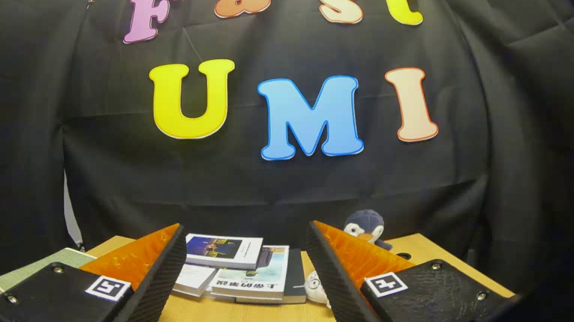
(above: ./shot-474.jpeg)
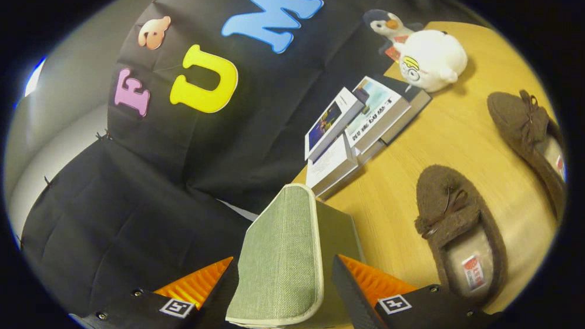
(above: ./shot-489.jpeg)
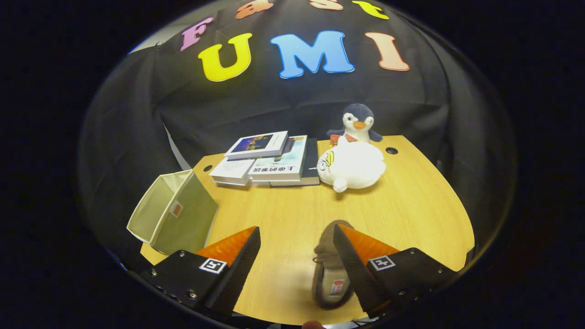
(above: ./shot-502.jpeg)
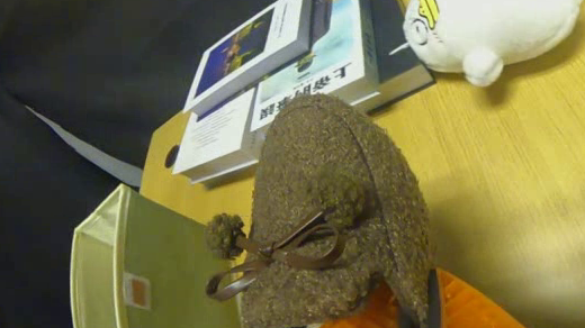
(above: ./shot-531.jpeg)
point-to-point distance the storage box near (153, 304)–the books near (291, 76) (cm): 33.7
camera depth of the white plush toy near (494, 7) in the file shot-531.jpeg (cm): 25.4
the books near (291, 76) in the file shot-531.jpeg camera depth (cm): 44.2
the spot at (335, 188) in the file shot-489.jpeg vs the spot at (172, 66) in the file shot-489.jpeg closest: spot at (335, 188) in the file shot-489.jpeg
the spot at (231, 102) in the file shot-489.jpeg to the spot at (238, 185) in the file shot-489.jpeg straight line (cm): 49.9
